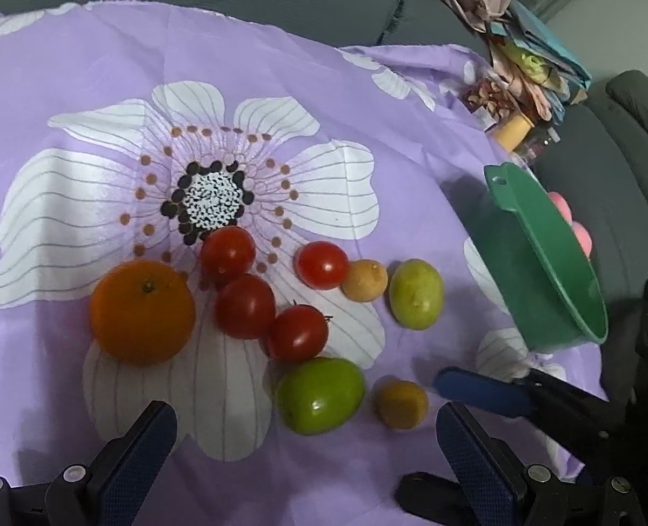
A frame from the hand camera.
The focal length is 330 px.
depth to the point at (506,428): 18.4 centimeters
the point at (39,366) / the red tomato at (246,307) distance: 8.7 centimeters
